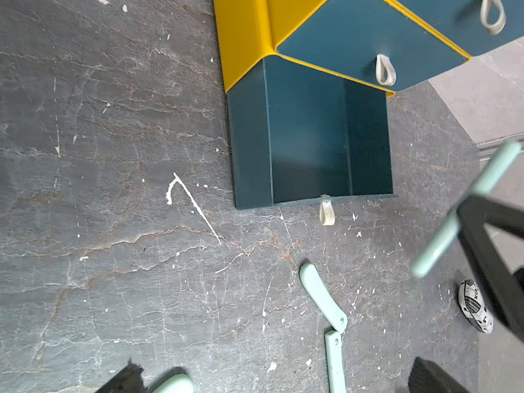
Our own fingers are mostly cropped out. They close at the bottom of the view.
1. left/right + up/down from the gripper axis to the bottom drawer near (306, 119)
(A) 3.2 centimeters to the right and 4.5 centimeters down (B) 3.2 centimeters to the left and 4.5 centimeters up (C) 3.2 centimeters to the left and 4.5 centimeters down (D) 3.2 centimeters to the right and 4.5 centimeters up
(D)
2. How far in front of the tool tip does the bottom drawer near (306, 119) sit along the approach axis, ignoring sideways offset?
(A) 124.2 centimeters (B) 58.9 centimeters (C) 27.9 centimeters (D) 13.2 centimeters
(C)
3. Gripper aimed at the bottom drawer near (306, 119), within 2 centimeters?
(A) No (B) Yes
(A)
